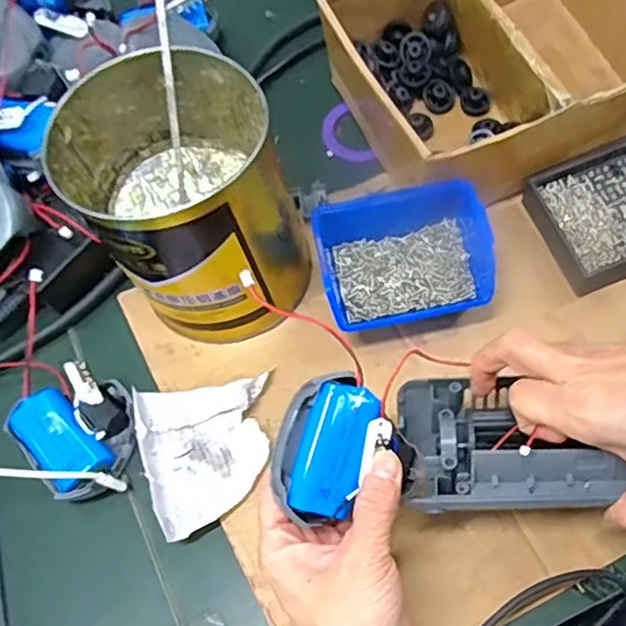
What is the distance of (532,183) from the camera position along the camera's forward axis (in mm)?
451

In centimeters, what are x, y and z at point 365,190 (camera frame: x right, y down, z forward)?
(4.3, -8.5, 49.7)

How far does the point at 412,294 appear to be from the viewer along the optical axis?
1.425 feet

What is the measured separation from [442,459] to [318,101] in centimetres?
33.1

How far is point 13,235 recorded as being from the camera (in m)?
0.475

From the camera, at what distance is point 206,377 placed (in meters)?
0.439

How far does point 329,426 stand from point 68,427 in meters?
0.195

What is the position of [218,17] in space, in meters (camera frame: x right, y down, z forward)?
(-0.073, -0.241, 0.624)

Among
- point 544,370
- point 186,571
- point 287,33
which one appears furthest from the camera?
point 287,33

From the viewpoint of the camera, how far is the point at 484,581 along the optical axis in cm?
34.0

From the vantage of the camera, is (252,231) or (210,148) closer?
(252,231)

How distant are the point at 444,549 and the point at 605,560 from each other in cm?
10.0

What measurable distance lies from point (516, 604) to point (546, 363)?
14.7cm

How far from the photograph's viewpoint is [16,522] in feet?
1.373

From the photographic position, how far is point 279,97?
21.84 inches

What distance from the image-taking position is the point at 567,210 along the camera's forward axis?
0.445 m

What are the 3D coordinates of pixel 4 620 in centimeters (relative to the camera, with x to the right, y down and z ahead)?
(-18.7, 18.9, 38.0)

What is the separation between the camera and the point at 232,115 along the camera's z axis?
0.440 meters

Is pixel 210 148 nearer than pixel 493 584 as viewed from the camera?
No

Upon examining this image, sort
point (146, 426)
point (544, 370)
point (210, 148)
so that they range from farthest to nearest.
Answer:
point (210, 148) > point (146, 426) > point (544, 370)

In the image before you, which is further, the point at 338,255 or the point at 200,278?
the point at 338,255

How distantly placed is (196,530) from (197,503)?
0.017 metres

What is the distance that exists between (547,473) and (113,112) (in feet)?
1.094
